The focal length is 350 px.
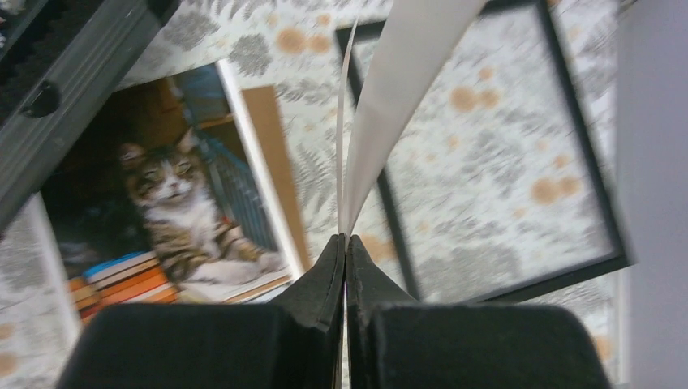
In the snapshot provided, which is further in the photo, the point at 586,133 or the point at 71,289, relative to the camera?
the point at 586,133

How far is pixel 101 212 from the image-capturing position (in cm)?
44.8

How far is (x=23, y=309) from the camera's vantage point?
1.410ft

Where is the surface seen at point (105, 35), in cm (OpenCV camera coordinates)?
(-20.8, -14.0, 29.8)

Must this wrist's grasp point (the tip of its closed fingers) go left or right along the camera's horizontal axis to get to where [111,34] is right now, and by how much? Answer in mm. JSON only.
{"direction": "left", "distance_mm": 204}

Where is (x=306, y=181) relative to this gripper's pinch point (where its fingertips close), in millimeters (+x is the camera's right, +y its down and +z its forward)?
(-55, -41, 331)

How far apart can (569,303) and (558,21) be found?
1.416ft

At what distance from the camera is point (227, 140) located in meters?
0.474

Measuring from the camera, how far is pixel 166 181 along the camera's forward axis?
1.510 feet

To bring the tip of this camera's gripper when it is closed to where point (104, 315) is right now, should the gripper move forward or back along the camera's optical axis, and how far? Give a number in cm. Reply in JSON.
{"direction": "back", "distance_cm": 11.6}

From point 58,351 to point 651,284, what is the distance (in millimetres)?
820

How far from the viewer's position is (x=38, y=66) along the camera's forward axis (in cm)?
39.9

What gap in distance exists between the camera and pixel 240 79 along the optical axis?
48.3cm

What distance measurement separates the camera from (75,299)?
1.432 feet

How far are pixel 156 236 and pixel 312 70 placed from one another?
0.307 meters

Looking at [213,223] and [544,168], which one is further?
[544,168]

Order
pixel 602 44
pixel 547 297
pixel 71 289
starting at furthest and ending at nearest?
1. pixel 602 44
2. pixel 547 297
3. pixel 71 289

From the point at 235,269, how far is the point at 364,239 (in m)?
0.176

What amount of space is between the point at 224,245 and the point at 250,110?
0.187m

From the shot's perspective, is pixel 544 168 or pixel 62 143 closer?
pixel 62 143

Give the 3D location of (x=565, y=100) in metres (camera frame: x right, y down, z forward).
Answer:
(0.335, -0.151, 0.532)

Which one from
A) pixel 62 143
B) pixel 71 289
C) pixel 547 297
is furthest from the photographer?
pixel 547 297

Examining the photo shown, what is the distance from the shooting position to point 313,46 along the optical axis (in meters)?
0.499

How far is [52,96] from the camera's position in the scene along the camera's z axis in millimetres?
285

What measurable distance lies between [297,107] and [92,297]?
360 mm

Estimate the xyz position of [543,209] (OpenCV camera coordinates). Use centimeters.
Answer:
(28.8, 1.6, 51.3)

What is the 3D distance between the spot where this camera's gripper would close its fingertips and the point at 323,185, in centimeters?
33.7
